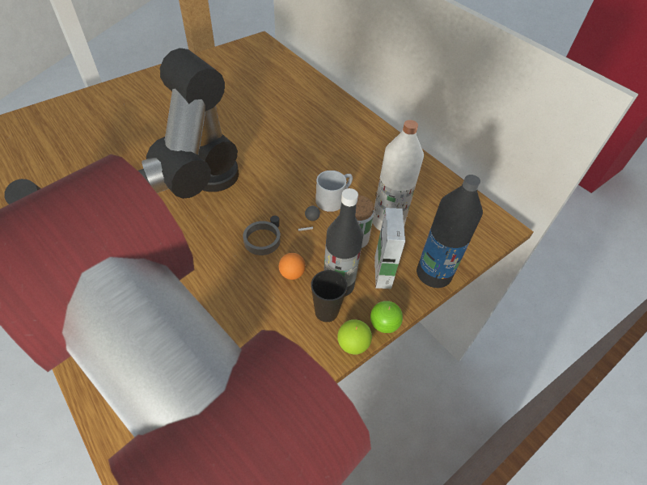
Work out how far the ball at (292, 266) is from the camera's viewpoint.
1033 millimetres.
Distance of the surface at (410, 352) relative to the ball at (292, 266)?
1087 millimetres.
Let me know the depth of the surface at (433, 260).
1016 millimetres.
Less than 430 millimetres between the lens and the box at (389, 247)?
No.
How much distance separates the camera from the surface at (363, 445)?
262 millimetres.
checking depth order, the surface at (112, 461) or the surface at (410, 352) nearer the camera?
The surface at (112, 461).
